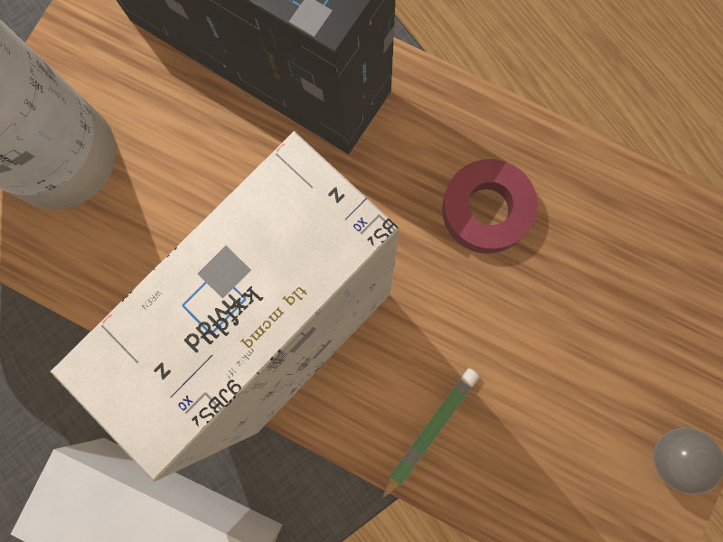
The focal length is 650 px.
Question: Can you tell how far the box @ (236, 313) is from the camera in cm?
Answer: roughly 25.6 centimetres

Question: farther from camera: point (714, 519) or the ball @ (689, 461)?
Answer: point (714, 519)

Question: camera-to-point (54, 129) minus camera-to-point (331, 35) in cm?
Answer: roughly 6.9 centimetres

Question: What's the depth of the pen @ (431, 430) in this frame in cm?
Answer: roughly 44.8 centimetres

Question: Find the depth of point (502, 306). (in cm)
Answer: roughly 47.1 centimetres

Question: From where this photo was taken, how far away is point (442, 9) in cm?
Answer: roughly 126.7 centimetres

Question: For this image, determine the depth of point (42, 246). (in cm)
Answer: roughly 48.7 centimetres

